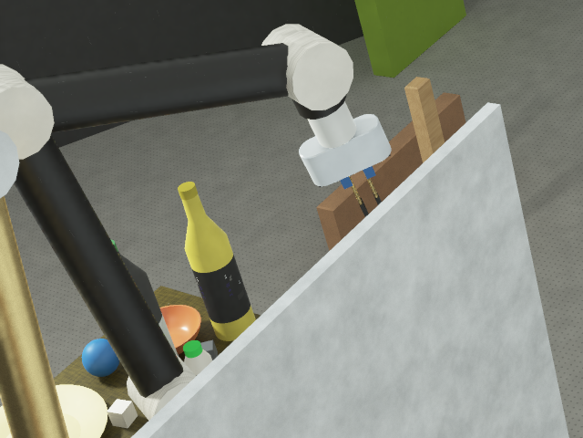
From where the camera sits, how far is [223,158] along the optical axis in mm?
4583

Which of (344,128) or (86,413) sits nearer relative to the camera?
(344,128)

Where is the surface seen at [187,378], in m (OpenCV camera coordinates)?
(-0.160, 0.244, 2.167)

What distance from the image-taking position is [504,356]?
198.8 centimetres

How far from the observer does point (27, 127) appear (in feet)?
6.148

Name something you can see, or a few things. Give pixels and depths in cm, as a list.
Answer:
- ball (99, 358): 244.4 cm
- bottle (215, 269): 239.6 cm

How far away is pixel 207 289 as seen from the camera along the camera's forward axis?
2422 millimetres

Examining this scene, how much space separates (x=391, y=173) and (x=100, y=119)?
1.947 m

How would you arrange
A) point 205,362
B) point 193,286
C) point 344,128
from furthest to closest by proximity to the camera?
point 193,286, point 205,362, point 344,128

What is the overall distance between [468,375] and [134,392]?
0.565 meters

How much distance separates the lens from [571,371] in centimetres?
328.0

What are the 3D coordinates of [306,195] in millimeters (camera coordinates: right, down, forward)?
(45, -70, 4251)

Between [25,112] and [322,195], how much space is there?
2406mm

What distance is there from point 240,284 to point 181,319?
161 millimetres

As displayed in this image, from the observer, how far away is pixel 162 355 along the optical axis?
213.7cm

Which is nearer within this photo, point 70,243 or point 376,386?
point 376,386

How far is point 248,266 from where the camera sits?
13.149 feet

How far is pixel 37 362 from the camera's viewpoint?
1861 mm
